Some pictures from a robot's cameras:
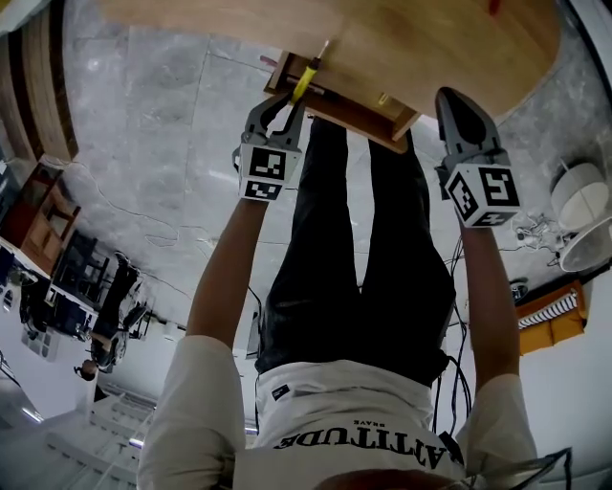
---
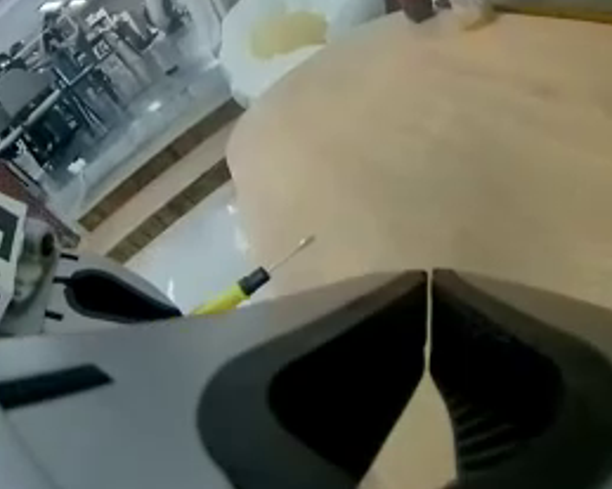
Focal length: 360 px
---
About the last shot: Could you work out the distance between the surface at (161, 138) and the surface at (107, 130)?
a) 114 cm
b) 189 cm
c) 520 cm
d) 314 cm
a)
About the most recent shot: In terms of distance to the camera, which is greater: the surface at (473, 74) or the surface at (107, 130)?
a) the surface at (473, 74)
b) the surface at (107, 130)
b)
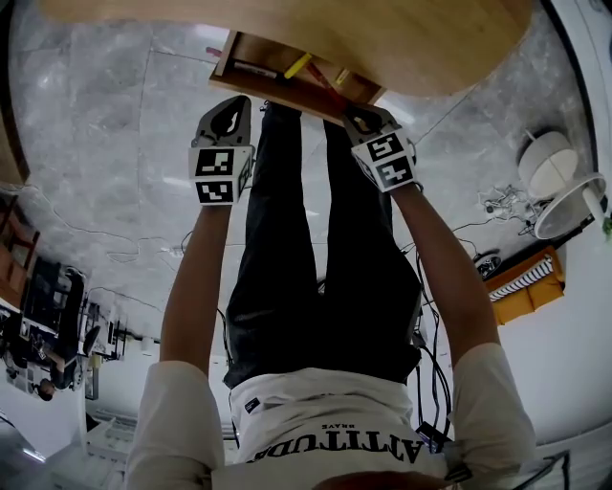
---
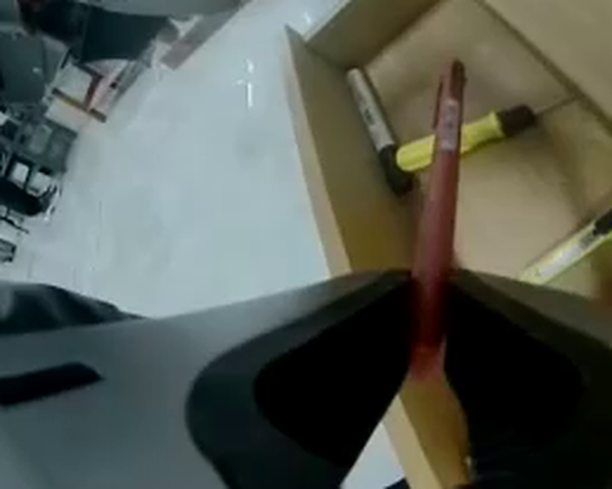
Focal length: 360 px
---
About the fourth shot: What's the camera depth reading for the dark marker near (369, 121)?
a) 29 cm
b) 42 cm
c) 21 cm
a)
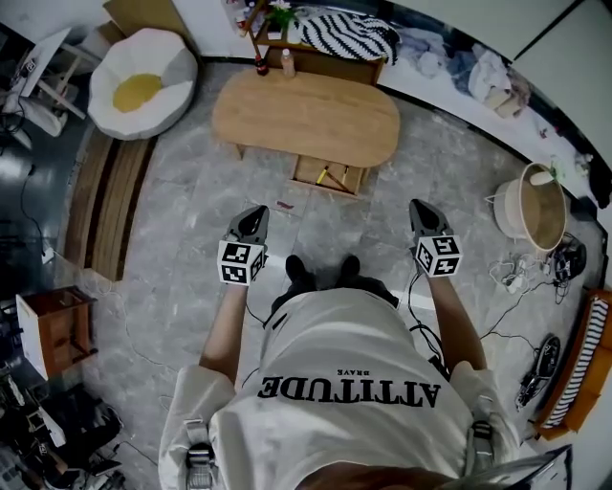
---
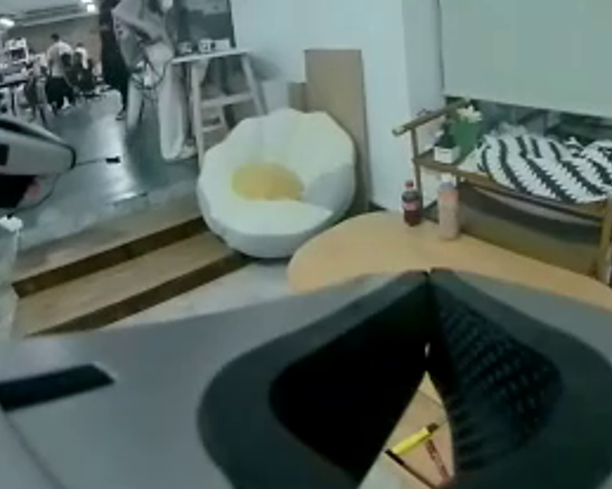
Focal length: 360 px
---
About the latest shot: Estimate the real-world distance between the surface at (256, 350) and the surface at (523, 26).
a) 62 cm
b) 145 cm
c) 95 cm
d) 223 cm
b)
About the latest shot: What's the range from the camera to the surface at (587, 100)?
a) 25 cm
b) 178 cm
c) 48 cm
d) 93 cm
d)
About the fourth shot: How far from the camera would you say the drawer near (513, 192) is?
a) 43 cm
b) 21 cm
b)
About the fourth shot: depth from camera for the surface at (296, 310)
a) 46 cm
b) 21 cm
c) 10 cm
c)
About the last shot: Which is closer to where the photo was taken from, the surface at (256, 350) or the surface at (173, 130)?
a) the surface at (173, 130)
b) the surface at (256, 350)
b)
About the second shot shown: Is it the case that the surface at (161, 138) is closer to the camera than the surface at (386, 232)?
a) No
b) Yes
a)
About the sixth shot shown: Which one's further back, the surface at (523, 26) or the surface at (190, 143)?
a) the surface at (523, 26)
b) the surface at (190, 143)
b)
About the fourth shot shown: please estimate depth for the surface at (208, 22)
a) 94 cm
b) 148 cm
b)
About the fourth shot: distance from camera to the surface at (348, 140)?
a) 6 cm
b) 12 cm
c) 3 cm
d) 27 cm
d)
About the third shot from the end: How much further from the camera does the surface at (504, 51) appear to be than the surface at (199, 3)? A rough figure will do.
3 cm
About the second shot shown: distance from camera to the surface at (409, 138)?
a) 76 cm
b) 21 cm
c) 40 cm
c)
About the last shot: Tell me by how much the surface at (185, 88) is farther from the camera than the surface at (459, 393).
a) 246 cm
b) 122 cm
a)
